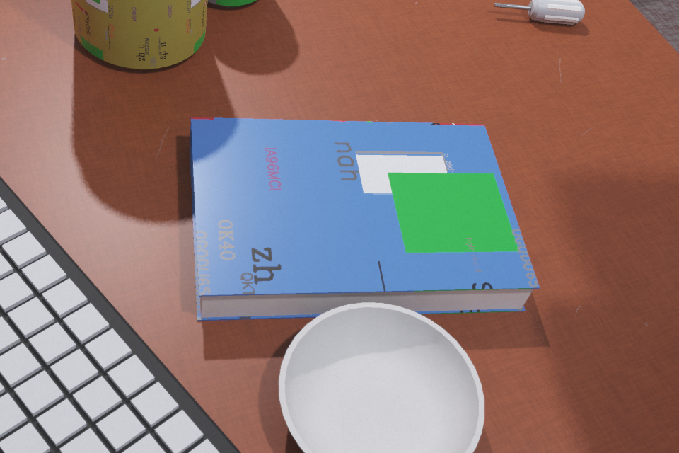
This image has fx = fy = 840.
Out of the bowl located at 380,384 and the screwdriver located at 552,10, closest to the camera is the bowl.
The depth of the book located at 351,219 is 48.1 centimetres.
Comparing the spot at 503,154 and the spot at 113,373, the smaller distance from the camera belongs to the spot at 113,373.
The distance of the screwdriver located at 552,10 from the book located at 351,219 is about 29.6 centimetres.
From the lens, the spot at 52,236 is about 45.5 centimetres away.
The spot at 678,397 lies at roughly 47.4 centimetres from the camera.
